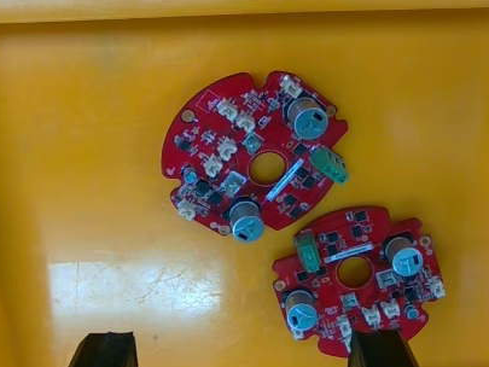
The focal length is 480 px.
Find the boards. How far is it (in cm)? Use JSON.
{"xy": [260, 152], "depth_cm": 23.7}
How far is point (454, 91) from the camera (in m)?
0.240
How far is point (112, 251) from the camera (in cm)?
26.4
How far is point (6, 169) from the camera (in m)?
0.246
